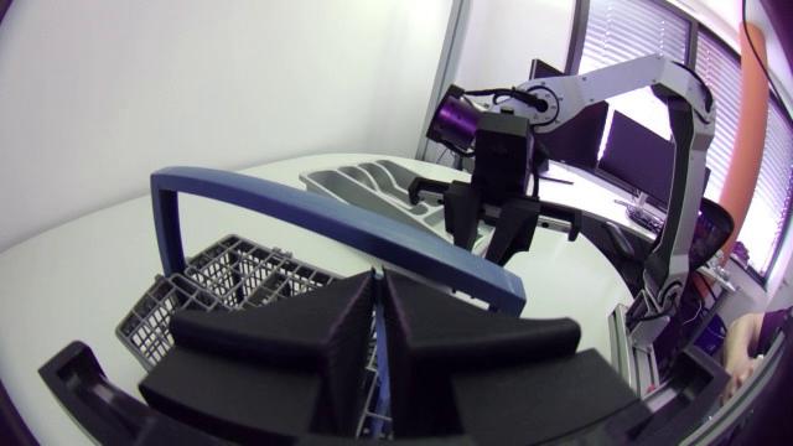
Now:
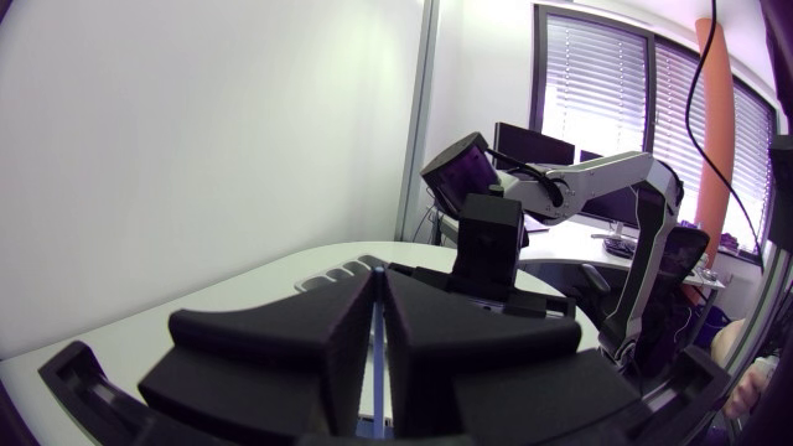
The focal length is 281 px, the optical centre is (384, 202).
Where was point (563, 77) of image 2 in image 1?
[601, 40]
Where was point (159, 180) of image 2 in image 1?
[167, 53]
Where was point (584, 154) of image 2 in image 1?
[617, 115]
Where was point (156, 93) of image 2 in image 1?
out of view
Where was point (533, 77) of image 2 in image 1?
[572, 32]
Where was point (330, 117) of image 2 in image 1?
[361, 19]
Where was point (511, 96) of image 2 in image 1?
[548, 46]
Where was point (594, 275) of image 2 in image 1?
[617, 234]
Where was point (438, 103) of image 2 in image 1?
[472, 39]
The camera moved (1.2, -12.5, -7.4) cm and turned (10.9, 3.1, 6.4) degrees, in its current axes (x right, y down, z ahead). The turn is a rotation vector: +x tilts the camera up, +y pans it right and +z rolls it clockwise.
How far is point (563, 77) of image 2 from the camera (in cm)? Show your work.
Match in image 1: (601, 40)
Lens distortion: too large to triangulate
Estimated depth ≈ 192.7 cm
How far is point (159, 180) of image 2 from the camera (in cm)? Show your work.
Match in image 1: (167, 53)
Lens distortion: too large to triangulate
Estimated depth ≈ 47.0 cm
